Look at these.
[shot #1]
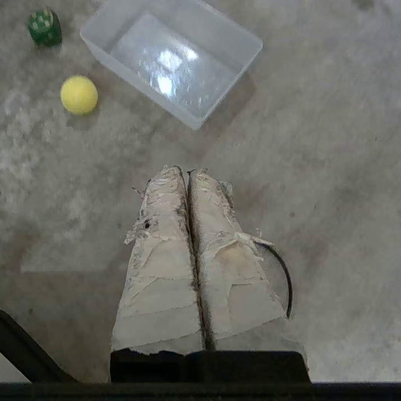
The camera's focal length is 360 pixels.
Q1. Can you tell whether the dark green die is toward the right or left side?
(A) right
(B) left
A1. B

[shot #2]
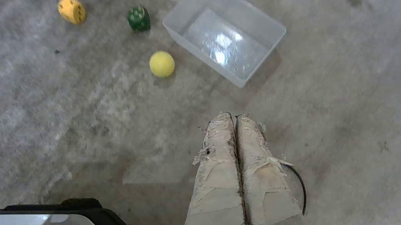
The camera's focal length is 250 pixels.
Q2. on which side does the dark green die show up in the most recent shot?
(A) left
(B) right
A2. A

